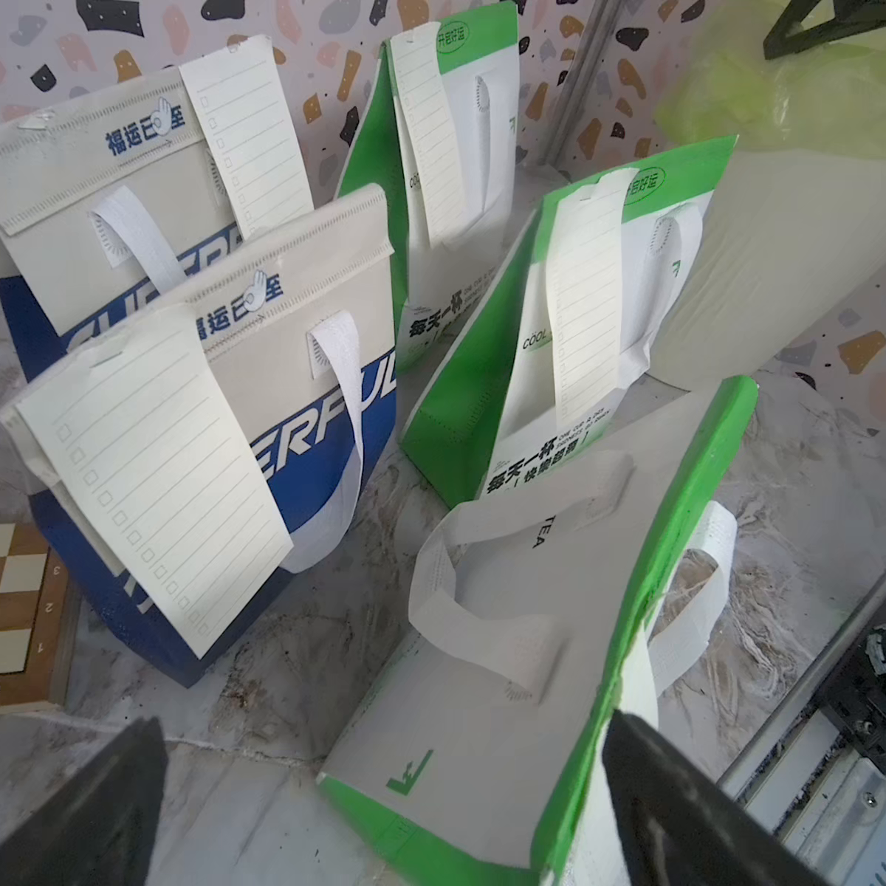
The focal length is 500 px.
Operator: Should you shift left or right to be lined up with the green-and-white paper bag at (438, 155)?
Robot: Right.
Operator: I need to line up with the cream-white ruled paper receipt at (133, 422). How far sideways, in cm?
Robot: 9.2 centimetres to the left.
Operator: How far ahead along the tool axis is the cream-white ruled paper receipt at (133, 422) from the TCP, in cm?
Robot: 10.4 centimetres.
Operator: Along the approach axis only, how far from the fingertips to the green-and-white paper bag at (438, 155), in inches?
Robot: 15.7 inches.
